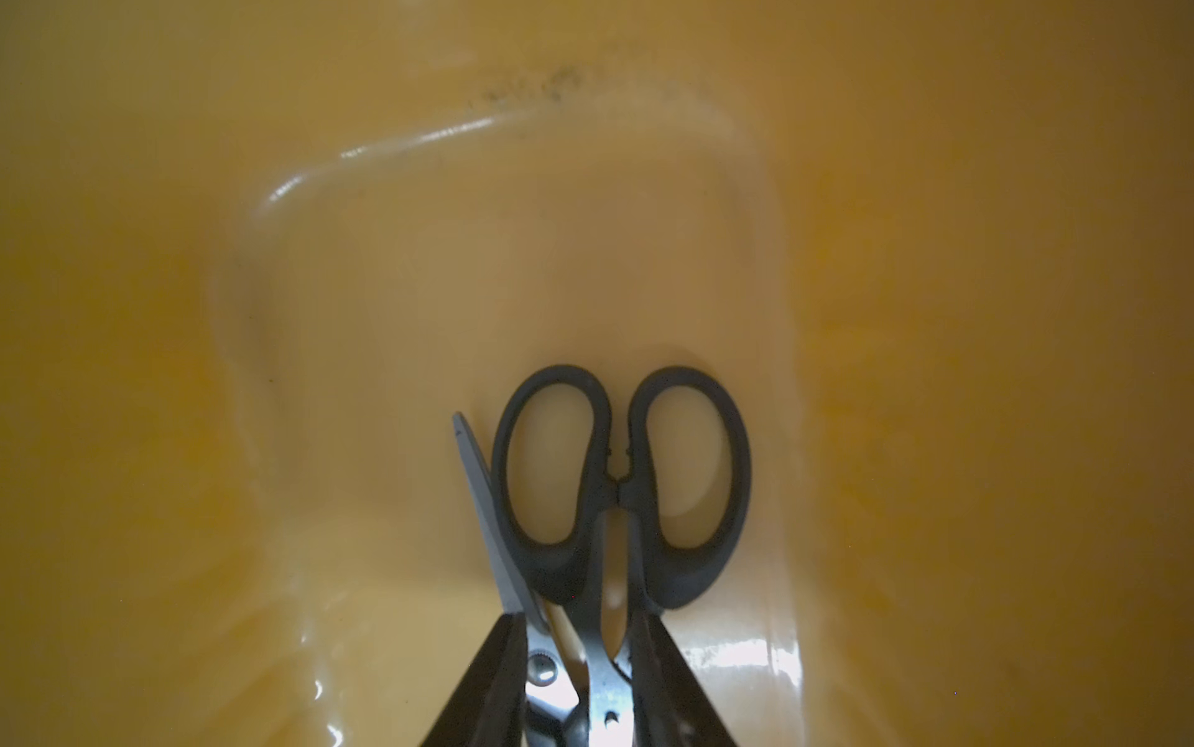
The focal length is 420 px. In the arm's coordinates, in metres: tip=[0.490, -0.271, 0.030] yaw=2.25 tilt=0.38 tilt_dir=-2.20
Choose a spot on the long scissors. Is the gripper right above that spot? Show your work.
Long scissors: pixel (557, 571)
Spot straight below the gripper: (586, 605)
Error right in the picture ≈ -0.009 m
Error up in the picture ≈ 0.007 m
Picture right, in the arm's axes = (cos(yaw), sin(yaw)) = (cos(2.25), sin(2.25)) = (-0.628, 0.778)
Picture up, in the arm's axes = (-sin(yaw), cos(yaw)) = (-0.778, -0.628)
Move = error right × picture right + error up × picture up = -0.009 × (-0.628, 0.778) + 0.007 × (-0.778, -0.628) = (0.000, -0.011) m
New position = tip + move = (0.490, -0.271) + (0.000, -0.011) = (0.490, -0.282) m
Length of the move = √(0.000² + (-0.011)²) = 0.011 m
Lined up (within 0.02 m)? 0.011 < 0.02, so yes
